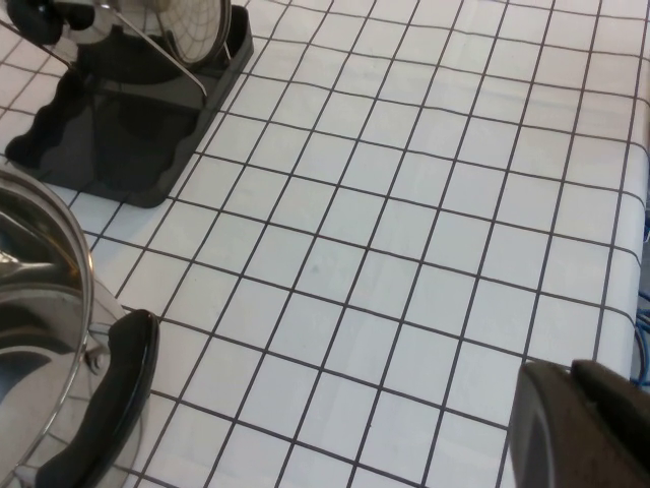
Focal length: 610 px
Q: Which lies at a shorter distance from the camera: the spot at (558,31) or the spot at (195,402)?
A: Looks like the spot at (195,402).
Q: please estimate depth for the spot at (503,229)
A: I'd say 44.5 centimetres.
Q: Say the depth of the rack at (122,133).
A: Estimated at 54.2 centimetres.
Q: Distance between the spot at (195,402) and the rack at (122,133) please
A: Best guess: 26.4 centimetres.
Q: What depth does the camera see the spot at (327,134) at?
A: I'd estimate 51.5 centimetres.
